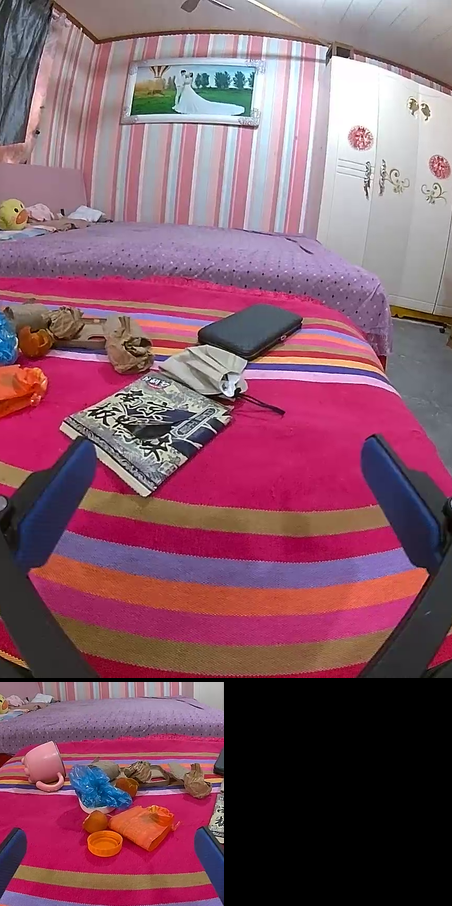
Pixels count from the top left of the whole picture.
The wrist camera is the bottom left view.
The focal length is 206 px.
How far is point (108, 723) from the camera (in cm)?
113.5
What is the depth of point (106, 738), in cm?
114.7
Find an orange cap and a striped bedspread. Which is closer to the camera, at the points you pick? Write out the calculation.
Orange cap: at (105, 843), depth: about 23.3 cm
Striped bedspread: at (109, 893), depth: about 17.8 cm
Depths: 17.8 < 23.3
Answer: striped bedspread
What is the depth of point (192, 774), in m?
0.324
